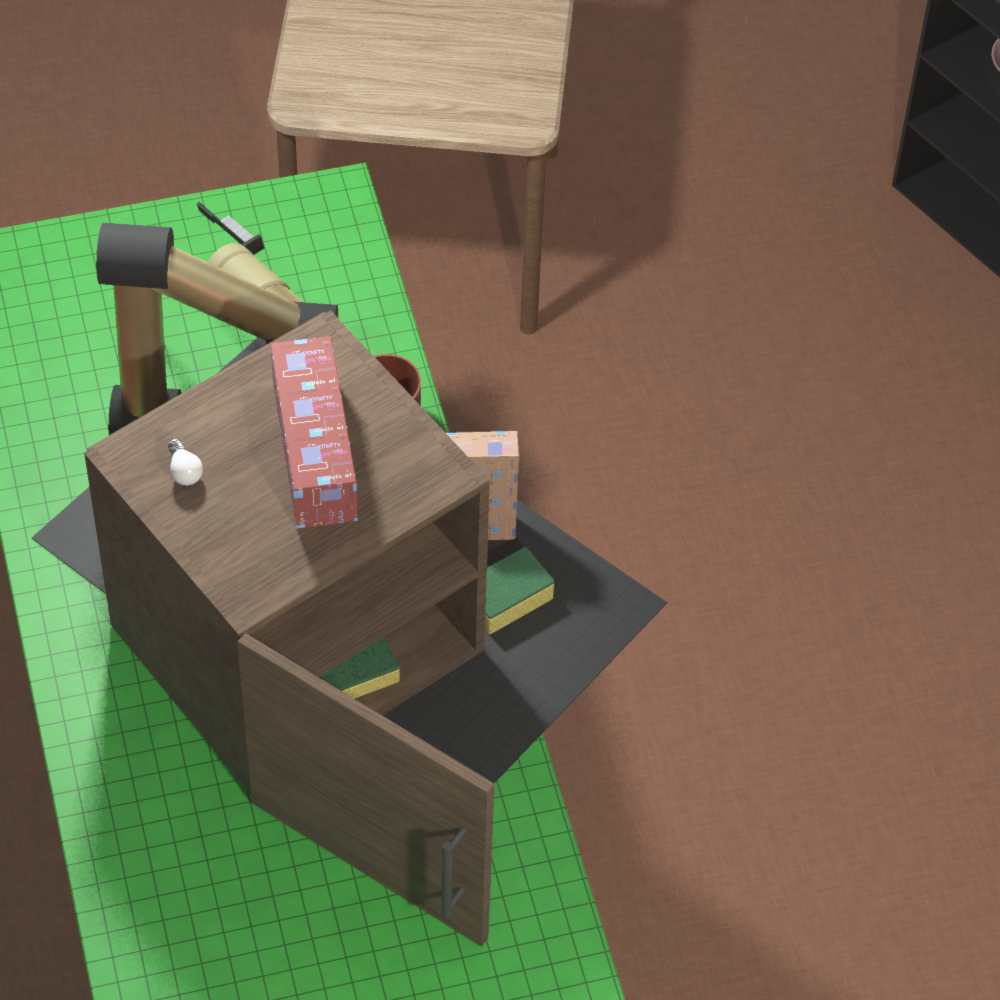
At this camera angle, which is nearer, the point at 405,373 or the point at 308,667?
the point at 308,667

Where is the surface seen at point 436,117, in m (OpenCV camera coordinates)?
(-0.095, -0.573, 4.499)

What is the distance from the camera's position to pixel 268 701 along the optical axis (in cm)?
332.6

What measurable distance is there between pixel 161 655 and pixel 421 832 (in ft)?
1.445

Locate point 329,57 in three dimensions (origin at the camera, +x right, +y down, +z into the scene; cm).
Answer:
(-25.9, -67.3, 456.5)

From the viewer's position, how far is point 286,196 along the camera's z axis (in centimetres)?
410.9

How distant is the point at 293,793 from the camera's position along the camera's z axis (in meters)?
3.463

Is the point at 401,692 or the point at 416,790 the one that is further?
the point at 401,692

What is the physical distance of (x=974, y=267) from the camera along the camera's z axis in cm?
495.2

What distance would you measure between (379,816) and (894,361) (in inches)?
69.11

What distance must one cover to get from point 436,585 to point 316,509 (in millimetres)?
248

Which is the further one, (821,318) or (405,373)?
(821,318)

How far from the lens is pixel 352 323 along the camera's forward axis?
3984 millimetres

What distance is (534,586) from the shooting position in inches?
145.56

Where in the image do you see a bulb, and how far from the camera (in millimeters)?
(184,464), 3355 millimeters

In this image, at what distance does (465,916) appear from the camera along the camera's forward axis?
3.420 m

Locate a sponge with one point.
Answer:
(515, 589)

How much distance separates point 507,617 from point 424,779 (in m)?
0.500

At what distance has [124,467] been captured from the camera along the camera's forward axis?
339.5 centimetres
